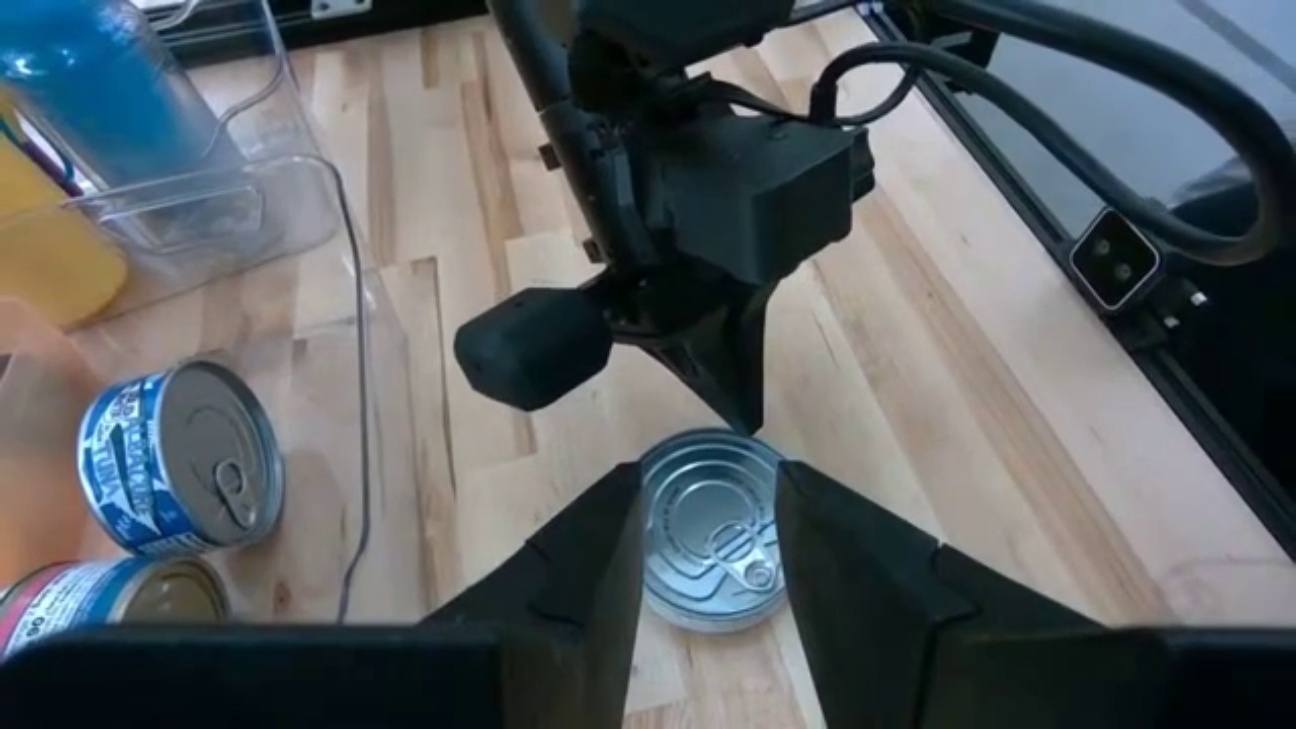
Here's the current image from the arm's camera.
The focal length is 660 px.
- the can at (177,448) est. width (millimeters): 83
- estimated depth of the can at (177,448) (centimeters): 26.3
